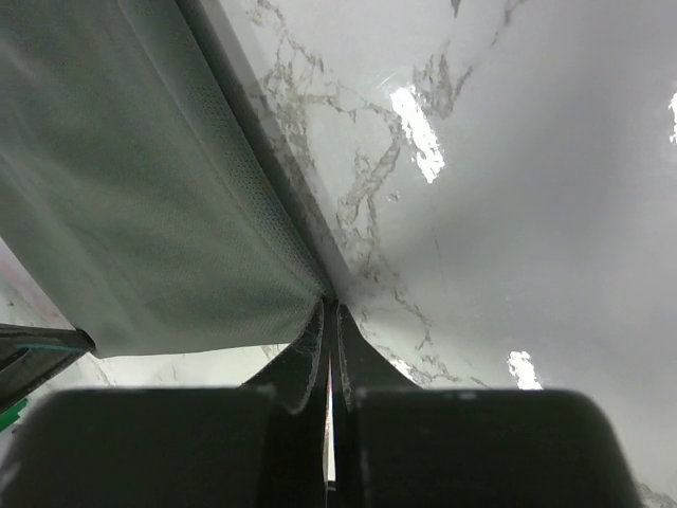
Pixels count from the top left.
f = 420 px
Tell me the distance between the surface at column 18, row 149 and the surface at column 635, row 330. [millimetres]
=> ~267mm.
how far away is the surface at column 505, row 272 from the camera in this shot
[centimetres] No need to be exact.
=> ~12cm.
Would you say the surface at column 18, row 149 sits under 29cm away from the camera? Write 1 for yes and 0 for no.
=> 1
